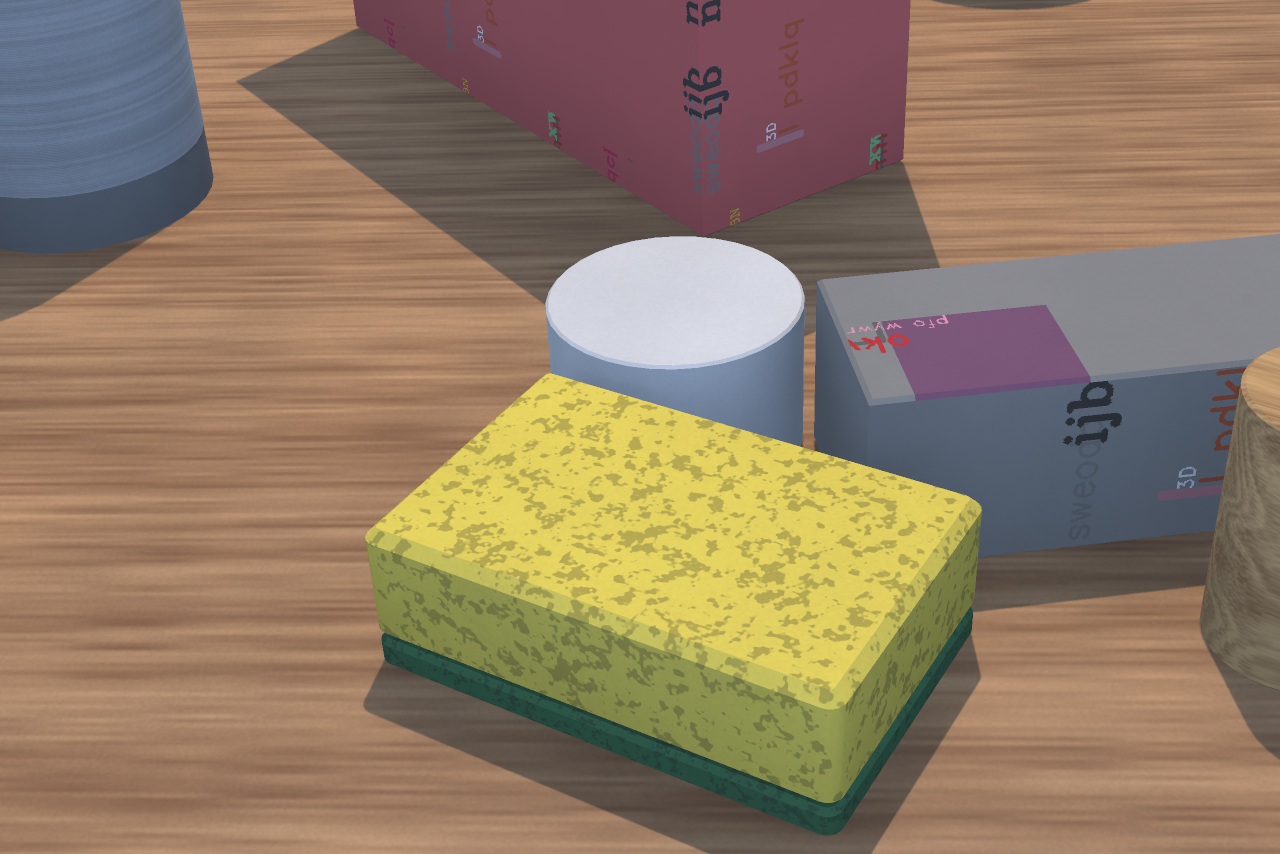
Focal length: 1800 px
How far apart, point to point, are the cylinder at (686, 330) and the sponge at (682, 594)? About 2.9 inches.
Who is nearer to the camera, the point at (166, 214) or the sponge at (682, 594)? The sponge at (682, 594).
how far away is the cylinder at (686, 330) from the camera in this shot About 13.2 inches.
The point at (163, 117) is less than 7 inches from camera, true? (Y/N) N.
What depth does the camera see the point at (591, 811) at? About 11.0 inches.
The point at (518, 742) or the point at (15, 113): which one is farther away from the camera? The point at (15, 113).
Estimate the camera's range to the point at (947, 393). About 12.1 inches.
